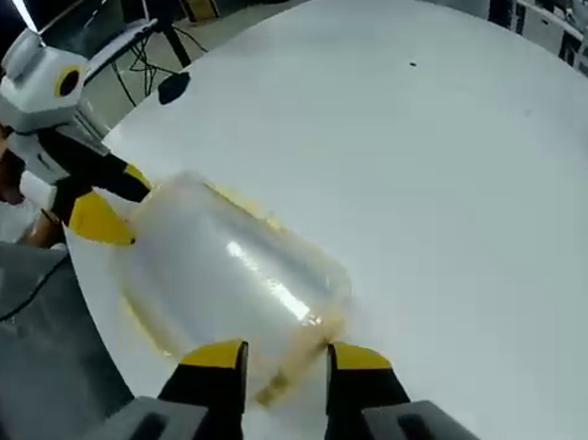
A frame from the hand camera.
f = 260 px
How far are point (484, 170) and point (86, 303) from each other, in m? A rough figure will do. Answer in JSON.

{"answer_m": 0.53}

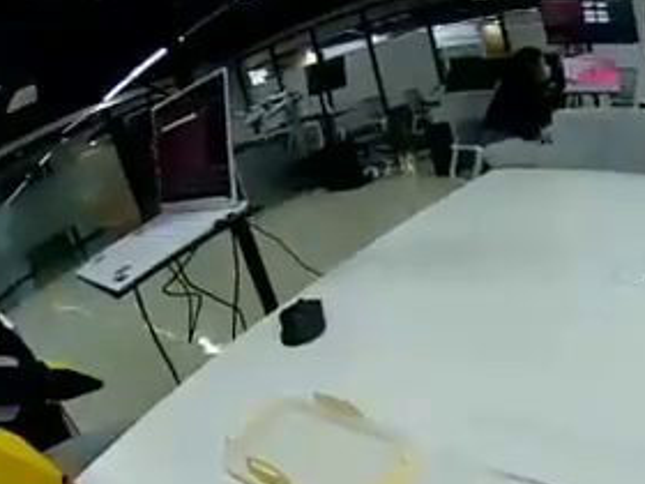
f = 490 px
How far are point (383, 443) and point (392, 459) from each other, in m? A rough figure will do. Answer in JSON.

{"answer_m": 0.02}

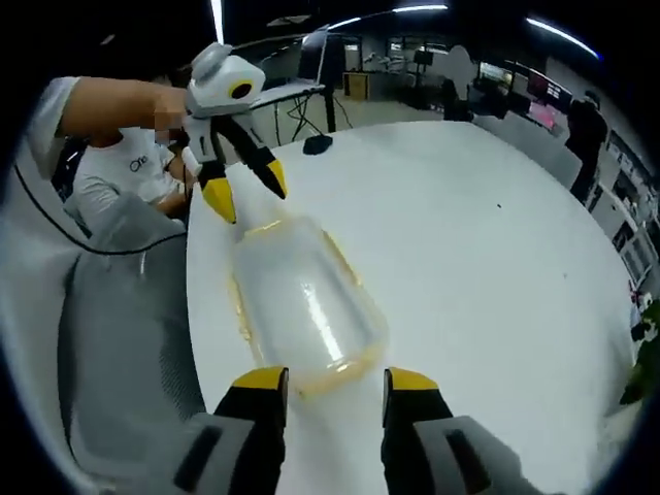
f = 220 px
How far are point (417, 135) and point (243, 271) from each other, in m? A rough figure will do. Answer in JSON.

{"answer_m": 0.63}

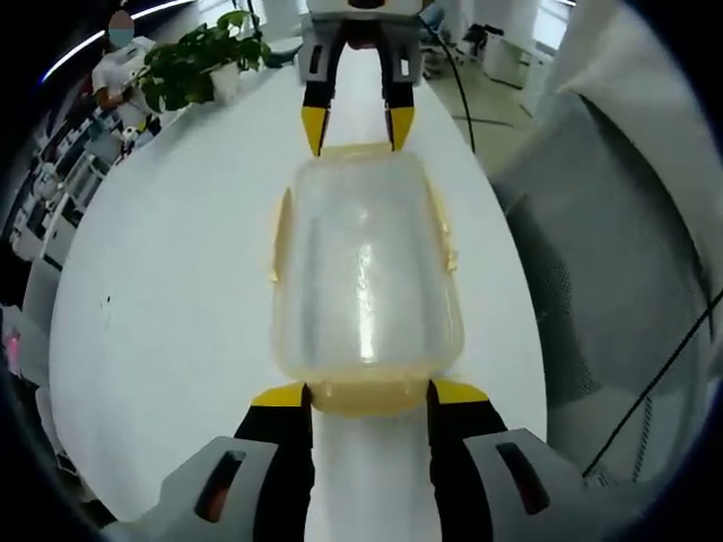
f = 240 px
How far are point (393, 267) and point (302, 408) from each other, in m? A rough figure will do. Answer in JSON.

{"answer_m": 0.15}

